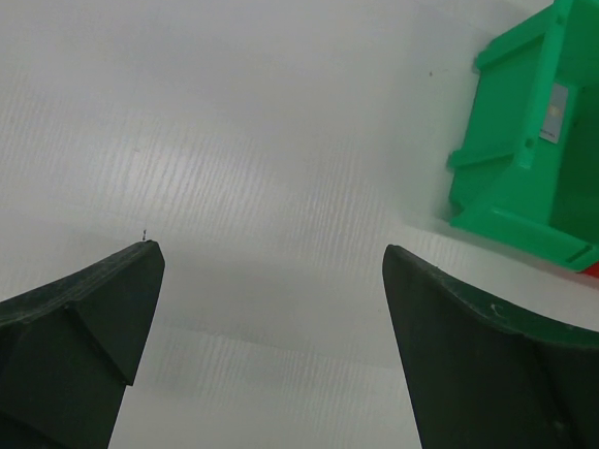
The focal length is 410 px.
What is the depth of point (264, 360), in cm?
27.8
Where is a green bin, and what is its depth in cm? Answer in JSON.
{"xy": [516, 160], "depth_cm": 23.8}
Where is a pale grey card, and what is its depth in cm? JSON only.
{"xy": [558, 113], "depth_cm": 33.1}
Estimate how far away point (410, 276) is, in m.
0.116
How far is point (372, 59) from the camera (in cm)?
30.4
